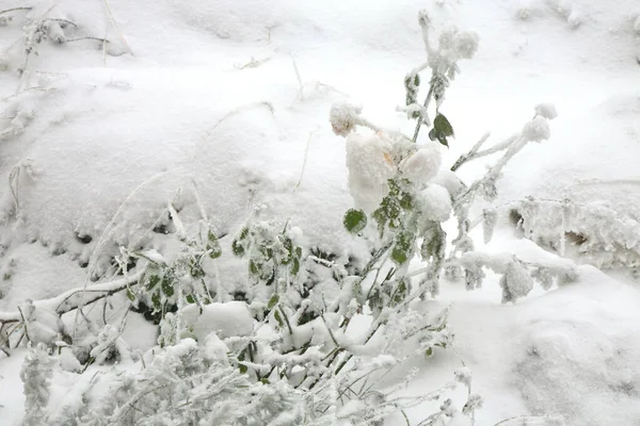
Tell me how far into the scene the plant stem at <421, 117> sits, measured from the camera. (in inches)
About 31.7 inches.
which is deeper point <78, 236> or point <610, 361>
Point <78, 236>.
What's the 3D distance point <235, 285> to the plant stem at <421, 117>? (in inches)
About 16.6 inches.
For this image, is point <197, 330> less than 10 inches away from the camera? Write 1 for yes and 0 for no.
0
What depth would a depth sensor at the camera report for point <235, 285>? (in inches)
About 40.5 inches.
